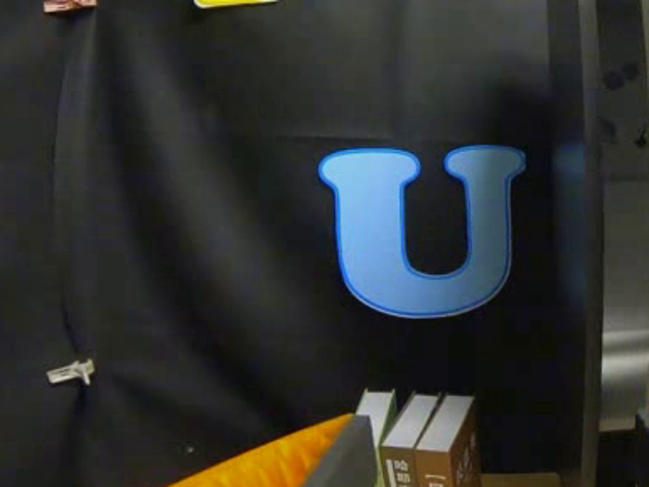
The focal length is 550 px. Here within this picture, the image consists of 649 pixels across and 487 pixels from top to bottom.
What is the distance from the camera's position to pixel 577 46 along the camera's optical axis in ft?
1.32

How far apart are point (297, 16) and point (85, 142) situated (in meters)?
0.44

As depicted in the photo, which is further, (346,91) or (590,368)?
(346,91)

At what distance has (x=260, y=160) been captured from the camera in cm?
88.6

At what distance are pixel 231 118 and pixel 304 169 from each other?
159 millimetres

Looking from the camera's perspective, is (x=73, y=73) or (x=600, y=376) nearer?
(x=600, y=376)

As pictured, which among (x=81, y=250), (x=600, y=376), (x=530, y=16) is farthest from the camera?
(x=81, y=250)

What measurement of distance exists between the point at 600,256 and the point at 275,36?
2.238 feet

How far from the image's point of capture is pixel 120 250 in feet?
2.96

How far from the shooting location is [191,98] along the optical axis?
87.9cm

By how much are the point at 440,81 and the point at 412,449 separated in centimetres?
61.8

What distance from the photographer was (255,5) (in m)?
0.85

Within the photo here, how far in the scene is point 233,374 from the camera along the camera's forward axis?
0.95 meters

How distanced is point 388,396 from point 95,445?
59.7 cm

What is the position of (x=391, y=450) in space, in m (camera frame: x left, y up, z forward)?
(-0.058, -0.264, 0.565)

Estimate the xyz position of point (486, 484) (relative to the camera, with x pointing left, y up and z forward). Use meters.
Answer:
(-0.240, -0.485, 0.827)

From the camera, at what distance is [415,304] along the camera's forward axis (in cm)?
87.1

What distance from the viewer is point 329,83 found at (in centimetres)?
84.8

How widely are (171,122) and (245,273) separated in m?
0.31

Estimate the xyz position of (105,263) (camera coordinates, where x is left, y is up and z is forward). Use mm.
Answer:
(389, -52, 897)

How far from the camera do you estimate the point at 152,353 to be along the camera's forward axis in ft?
3.05

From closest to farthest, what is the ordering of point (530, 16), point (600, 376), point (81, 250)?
1. point (600, 376)
2. point (530, 16)
3. point (81, 250)

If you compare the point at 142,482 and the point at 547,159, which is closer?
the point at 547,159
